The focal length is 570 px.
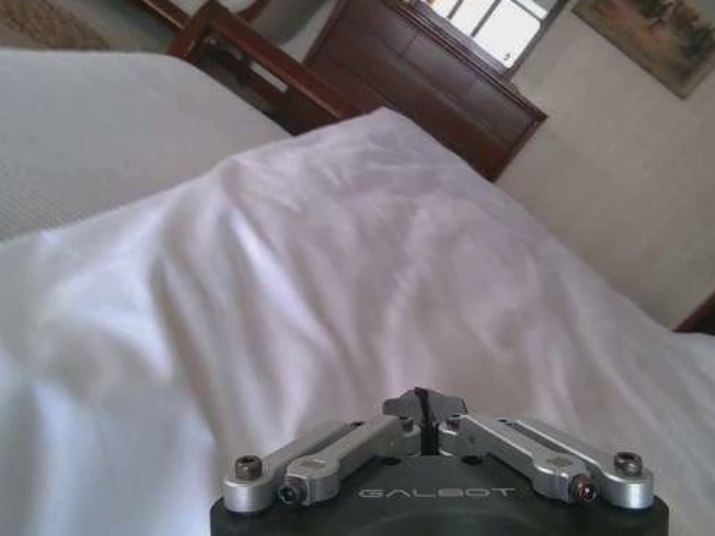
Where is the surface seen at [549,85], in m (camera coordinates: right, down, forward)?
(1.081, -1.022, 3.145)

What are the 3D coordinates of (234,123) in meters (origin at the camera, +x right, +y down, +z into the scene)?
(-0.261, -0.308, 1.233)

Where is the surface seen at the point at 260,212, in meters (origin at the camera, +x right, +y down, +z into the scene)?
(-0.083, -0.048, 0.497)

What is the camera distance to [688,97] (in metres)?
3.041

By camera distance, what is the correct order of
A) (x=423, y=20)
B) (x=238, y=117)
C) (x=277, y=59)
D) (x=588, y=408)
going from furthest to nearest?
1. (x=423, y=20)
2. (x=277, y=59)
3. (x=238, y=117)
4. (x=588, y=408)

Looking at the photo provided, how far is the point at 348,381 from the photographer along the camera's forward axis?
363 millimetres

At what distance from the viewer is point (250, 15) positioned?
2583 mm

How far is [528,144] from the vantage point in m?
3.265

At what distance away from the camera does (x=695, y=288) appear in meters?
3.360

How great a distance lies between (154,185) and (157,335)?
1.864ft

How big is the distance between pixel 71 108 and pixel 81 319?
669 millimetres

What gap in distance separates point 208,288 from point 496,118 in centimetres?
268.4

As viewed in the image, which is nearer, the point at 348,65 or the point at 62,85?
the point at 62,85

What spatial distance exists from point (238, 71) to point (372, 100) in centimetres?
84.8

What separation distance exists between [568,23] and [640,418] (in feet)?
9.528

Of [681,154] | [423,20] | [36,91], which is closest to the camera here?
[36,91]

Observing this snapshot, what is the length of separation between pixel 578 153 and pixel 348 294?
3.149 metres

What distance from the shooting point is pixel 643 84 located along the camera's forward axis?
3059 millimetres

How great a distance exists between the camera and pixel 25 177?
2.115ft

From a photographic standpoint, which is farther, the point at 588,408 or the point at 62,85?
the point at 62,85

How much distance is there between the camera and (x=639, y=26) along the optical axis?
2.966 meters

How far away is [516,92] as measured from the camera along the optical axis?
2.767 m

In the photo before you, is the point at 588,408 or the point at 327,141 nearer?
the point at 588,408
